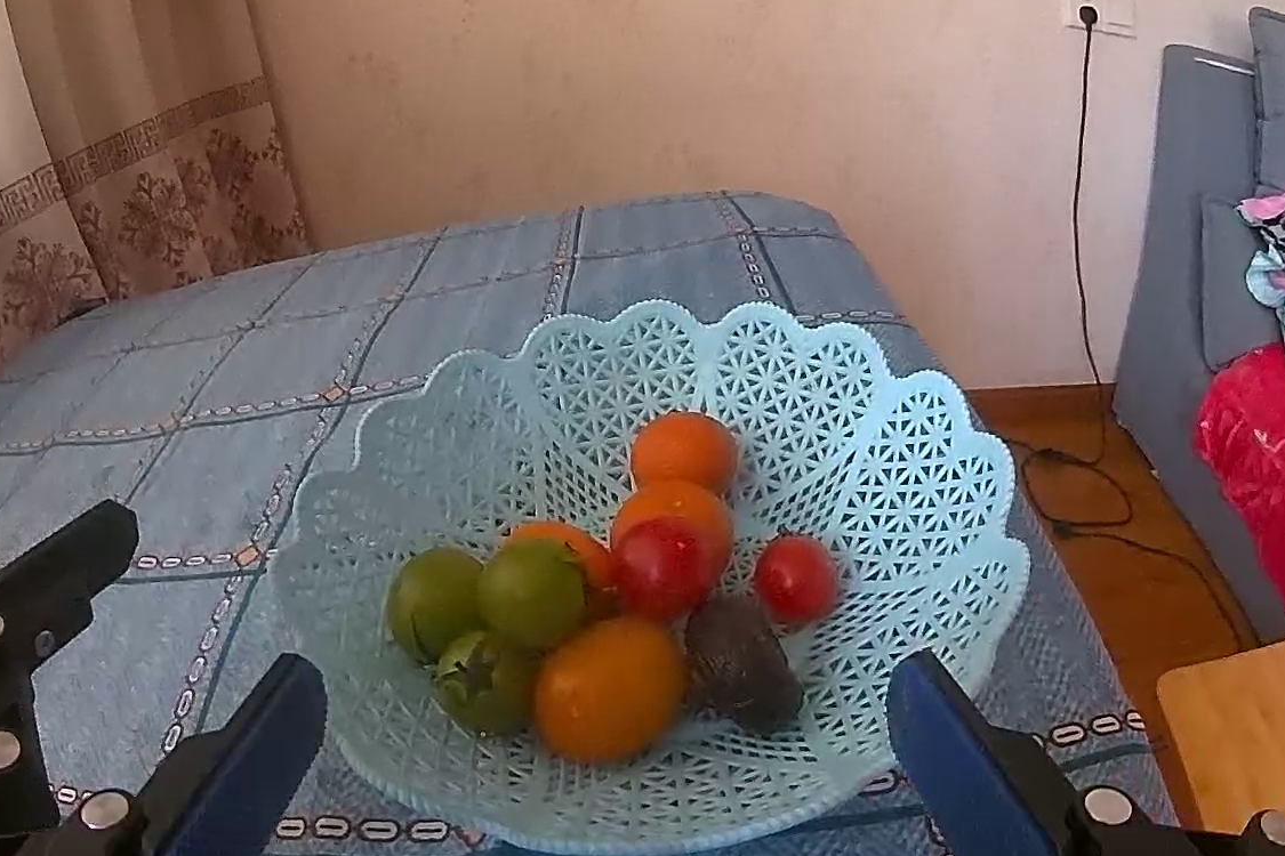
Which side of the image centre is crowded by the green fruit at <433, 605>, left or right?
left
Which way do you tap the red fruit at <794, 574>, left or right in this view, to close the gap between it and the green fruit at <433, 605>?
left
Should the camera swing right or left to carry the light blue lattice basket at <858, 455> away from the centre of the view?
left
